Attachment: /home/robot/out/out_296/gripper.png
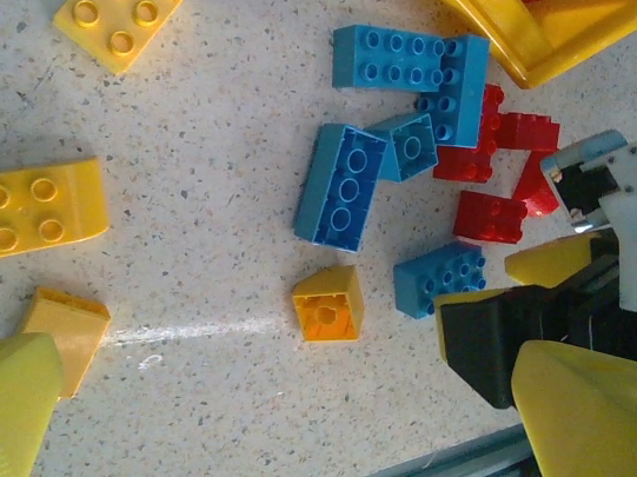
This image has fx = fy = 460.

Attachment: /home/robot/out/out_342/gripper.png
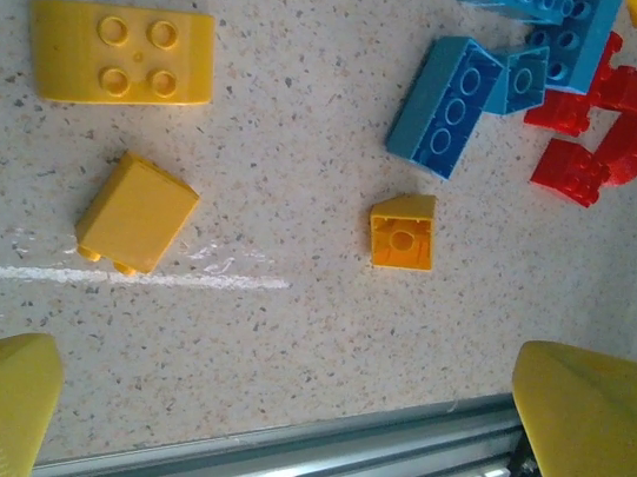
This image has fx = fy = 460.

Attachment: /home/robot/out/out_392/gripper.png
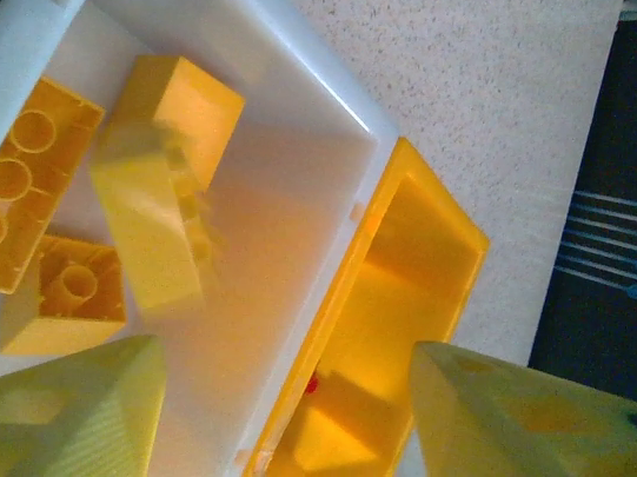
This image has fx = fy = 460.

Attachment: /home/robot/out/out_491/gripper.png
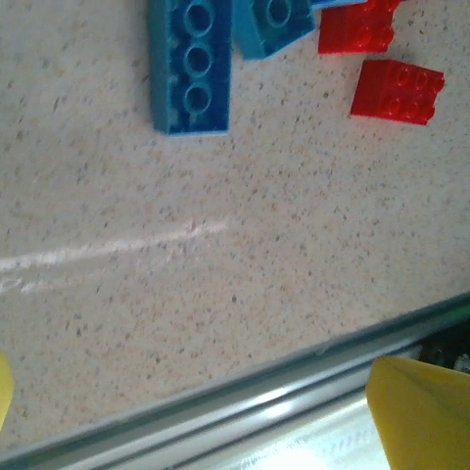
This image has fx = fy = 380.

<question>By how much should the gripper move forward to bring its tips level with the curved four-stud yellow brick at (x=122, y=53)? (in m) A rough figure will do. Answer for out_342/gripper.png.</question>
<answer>0.09 m forward.</answer>
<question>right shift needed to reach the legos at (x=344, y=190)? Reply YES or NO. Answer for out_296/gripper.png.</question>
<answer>YES</answer>
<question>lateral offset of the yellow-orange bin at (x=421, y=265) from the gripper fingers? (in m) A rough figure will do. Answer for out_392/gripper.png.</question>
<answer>Maybe 0.08 m to the right.</answer>
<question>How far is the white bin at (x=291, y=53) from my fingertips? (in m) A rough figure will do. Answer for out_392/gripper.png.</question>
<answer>0.08 m, roughly.</answer>
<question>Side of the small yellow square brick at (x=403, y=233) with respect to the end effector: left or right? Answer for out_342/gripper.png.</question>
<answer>Right for the small yellow square brick at (x=403, y=233).</answer>
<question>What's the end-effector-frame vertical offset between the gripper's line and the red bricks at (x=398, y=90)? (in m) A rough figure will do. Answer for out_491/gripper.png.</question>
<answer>Roughly 0.05 m up.</answer>
